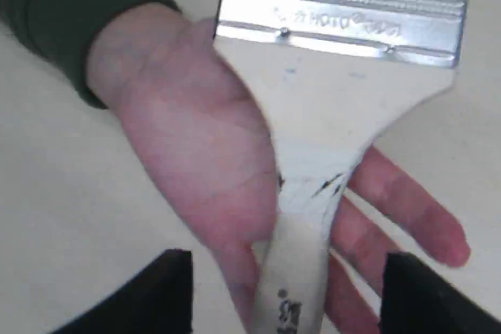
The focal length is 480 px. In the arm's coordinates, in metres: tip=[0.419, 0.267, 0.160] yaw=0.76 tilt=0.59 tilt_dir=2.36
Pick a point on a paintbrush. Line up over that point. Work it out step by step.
Paintbrush: at (311, 133)
Where the gripper would land: (287, 286)
Offset right in the picture ≈ 0.007 m
Offset up in the picture ≈ 0.045 m
Picture right, in the arm's axes = (cos(yaw), sin(yaw)) = (cos(0.76), sin(0.76)) = (0.725, 0.689)
Picture up, in the arm's axes = (-sin(yaw), cos(yaw)) = (-0.689, 0.725)
Move = offset right · picture right + offset up · picture up = 0.007 · (0.725, 0.689) + 0.045 · (-0.689, 0.725) = (-0.026, 0.037) m
New position = tip + move = (0.419, 0.267) + (-0.026, 0.037) = (0.393, 0.304) m
Distance to move = √((-0.026)² + 0.037²) = 0.045 m
Lined up to begin with (within 0.02 m)? 0.045 ≥ 0.02, so no
